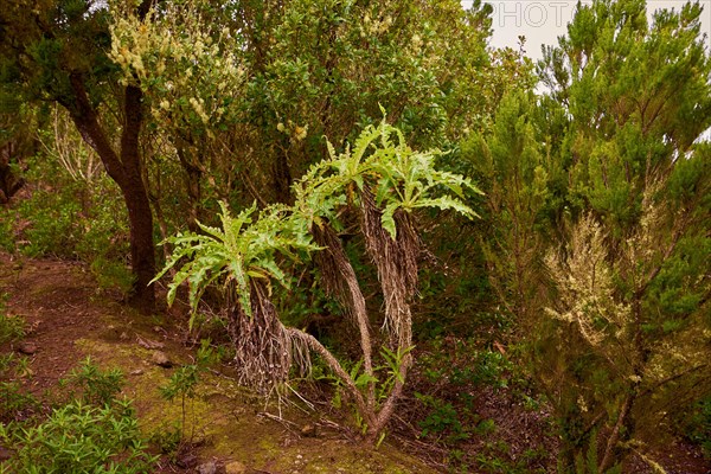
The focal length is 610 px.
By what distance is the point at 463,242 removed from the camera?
5.99 metres

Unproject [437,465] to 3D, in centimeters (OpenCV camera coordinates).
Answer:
(76, 210, 562)

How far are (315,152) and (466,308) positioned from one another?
2.19m

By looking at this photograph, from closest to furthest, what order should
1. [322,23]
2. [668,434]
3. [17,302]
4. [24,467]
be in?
[24,467] → [668,434] → [322,23] → [17,302]

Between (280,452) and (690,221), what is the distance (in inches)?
131

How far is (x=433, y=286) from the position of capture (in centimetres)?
608

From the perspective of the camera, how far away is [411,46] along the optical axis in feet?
19.2

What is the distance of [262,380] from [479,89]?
15.0ft

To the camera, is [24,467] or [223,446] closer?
[24,467]

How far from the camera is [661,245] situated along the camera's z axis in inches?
167

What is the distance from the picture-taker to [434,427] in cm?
649

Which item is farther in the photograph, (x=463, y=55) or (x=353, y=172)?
(x=463, y=55)

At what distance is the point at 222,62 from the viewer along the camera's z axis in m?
5.54

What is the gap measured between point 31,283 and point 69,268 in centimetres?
74

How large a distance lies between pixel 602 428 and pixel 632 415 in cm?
56

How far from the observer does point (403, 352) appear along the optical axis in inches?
173

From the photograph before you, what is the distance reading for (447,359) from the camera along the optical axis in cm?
713

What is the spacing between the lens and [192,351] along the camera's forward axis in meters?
6.34

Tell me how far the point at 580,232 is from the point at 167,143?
15.9ft

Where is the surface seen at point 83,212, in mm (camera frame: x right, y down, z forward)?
(-4231, -378, 9516)

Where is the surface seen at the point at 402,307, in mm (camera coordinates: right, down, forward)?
(332, 500, 4336)

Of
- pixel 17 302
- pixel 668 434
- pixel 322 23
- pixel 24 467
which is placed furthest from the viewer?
pixel 17 302

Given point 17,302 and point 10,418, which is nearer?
point 10,418
